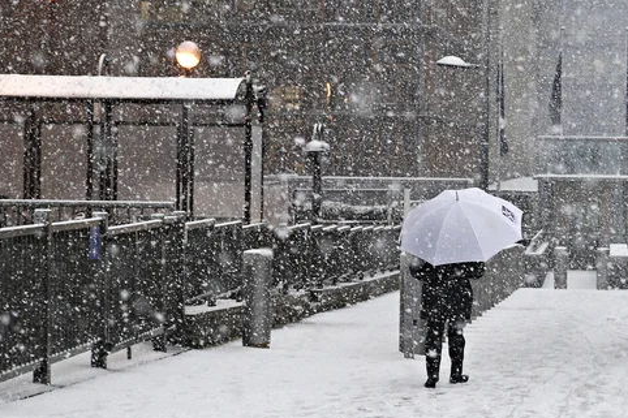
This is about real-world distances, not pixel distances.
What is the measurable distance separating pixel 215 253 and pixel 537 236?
47249 mm

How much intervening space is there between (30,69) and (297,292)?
14.4m

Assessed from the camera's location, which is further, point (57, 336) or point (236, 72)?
point (236, 72)

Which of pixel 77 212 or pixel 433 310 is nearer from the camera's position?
pixel 433 310

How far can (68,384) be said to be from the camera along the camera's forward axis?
10.4m

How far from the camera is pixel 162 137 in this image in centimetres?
2386

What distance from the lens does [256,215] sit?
74.5ft

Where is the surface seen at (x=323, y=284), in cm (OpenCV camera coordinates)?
(15, 120, 2086)

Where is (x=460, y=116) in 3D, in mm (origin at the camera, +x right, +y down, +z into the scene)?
(7127, -4498, 63889)

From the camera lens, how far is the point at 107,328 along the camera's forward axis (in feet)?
37.4

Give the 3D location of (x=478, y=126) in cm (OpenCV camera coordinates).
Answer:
(845, -421, 6736)

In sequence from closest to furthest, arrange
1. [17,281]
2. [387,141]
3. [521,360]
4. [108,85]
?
[17,281], [521,360], [108,85], [387,141]

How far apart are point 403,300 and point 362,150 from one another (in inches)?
1797

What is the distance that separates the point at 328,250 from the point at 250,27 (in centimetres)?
3900

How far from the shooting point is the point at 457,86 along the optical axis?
6360 centimetres

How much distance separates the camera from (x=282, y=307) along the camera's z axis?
17.8 m

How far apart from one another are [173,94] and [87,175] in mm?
2015

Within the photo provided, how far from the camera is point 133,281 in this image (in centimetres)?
1209

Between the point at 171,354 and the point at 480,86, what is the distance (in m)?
57.3

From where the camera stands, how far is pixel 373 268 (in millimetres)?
25275

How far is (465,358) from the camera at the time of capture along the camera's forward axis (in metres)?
13.1

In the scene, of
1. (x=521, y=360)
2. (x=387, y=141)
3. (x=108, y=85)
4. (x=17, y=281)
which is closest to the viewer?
(x=17, y=281)

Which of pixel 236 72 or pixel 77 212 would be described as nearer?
pixel 77 212
